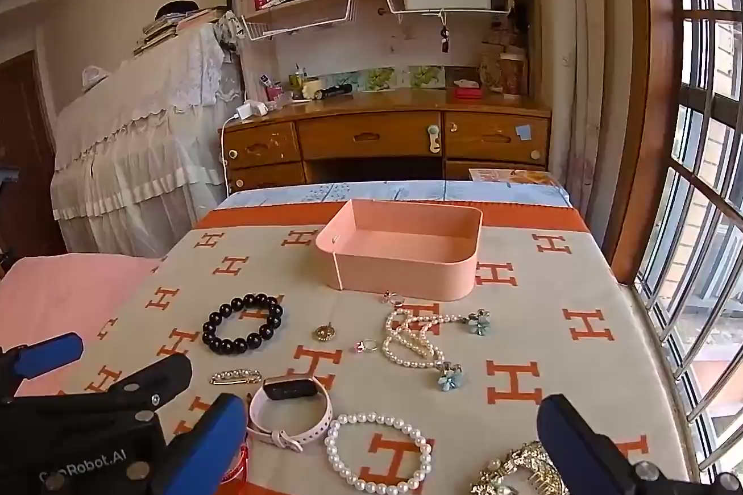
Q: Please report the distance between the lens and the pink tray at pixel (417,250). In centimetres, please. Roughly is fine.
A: around 43cm
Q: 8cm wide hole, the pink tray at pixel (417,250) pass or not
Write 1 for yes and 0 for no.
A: 0
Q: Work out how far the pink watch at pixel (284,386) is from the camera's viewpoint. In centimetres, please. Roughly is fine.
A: around 26cm
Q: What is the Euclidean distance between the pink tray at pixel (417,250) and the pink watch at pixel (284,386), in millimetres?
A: around 238mm
